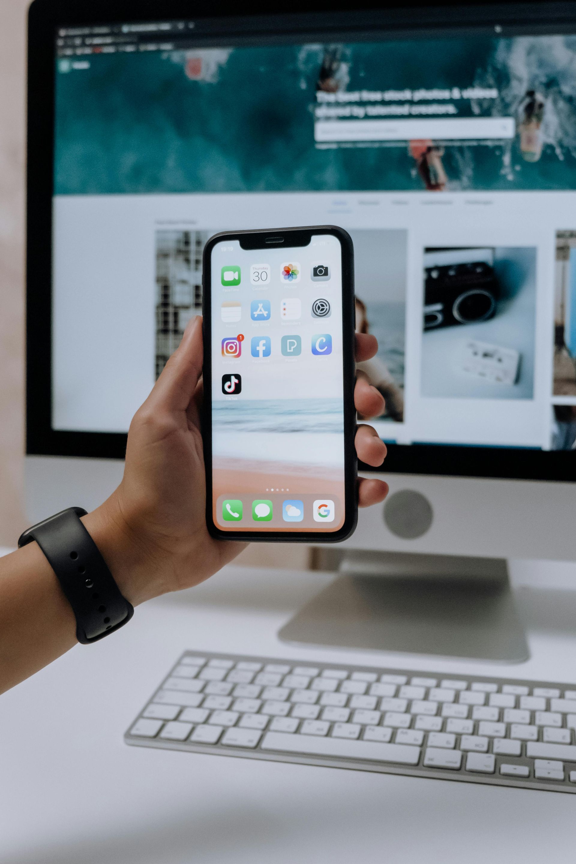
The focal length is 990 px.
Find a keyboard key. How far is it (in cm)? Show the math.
Position in the image: (340, 747)
Opposite edges: (262, 740), (418, 756)
Size in pixels = √((418 − 262)² + (756 − 740)²) = 157 px
Real size ≈ 7.7 cm
Depth = focal length × real size / size in pixels = 990 × 7.7 / 157 = 48.6 cm
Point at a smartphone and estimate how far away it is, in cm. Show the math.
Position in the image: (280, 384)
Opposite edges: (278, 231), (280, 539)
Size in pixels = √((280 − 278)² + (539 − 231)²) = 308 px
Real size ≈ 16.7 cm
Depth = focal length × real size / size in pixels = 990 × 16.7 / 308 = 53.7 cm
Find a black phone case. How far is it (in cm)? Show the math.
Position in the image: (347, 378)
Opposite edges: (282, 230), (295, 541)
Size in pixels = √((295 − 282)² + (541 − 230)²) = 311 px
Real size ≈ 16.6 cm
Depth = focal length × real size / size in pixels = 990 × 16.6 / 311 = 52.8 cm
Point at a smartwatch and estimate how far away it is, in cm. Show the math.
Position in the image: (80, 574)
Opposite edges: (51, 516), (111, 631)
Size in pixels = √((111 − 51)² + (631 − 516)²) = 130 px
Real size ≈ 6.7 cm
Depth = focal length × real size / size in pixels = 990 × 6.7 / 130 = 51.0 cm
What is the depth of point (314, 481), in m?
0.536
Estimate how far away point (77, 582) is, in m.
0.503
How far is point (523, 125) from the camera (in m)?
0.645
